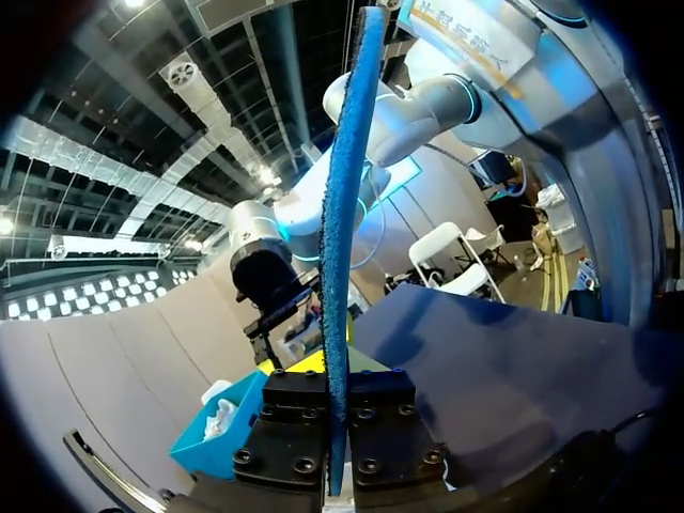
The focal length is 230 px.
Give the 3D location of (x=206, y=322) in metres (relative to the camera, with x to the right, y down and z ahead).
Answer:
(-1.570, 0.712, 2.273)

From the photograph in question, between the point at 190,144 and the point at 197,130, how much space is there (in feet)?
1.173

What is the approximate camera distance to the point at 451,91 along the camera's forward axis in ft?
1.020

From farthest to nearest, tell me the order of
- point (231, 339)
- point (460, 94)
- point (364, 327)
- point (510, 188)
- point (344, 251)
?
point (231, 339)
point (510, 188)
point (364, 327)
point (460, 94)
point (344, 251)

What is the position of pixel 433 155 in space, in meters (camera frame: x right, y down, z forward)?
(1.038, -1.182, 2.160)

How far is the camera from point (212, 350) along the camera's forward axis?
85.18 inches

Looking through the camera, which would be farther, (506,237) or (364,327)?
(506,237)

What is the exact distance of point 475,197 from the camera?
85.48 inches

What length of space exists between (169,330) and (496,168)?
153.80 inches

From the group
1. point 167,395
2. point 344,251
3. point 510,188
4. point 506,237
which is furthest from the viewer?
point 506,237

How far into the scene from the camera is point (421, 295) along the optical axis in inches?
30.66

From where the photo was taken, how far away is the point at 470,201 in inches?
85.69

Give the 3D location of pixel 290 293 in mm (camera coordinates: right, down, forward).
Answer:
(-64, 40, 284)

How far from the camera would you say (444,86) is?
312 millimetres

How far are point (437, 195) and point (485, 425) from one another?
2.364 metres

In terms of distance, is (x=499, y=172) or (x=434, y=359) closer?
(x=434, y=359)

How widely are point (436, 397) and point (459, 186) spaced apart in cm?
243.8

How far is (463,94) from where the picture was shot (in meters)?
0.314

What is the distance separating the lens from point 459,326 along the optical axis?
18.15 inches

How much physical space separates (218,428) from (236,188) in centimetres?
653.2

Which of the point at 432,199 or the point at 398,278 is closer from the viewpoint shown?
the point at 398,278

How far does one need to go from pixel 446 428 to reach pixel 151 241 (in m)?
7.339

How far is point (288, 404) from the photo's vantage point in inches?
2.86
